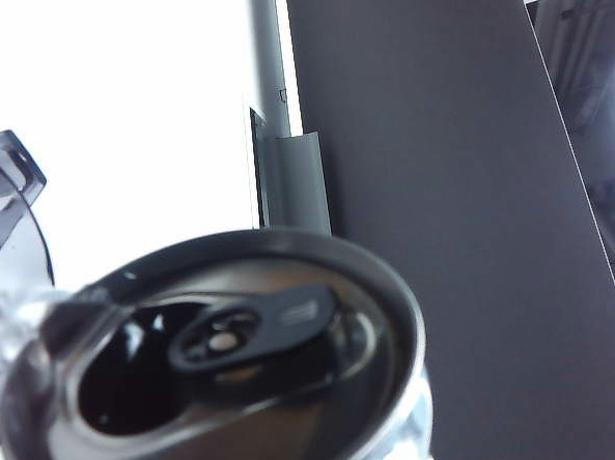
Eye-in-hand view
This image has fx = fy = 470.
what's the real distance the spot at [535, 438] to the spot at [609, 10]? 4622 mm
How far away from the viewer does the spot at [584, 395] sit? 458 mm
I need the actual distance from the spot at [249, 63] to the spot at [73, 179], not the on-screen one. 372 mm
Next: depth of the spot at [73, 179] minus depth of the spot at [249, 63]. -321 mm
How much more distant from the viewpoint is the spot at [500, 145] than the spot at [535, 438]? 84 mm
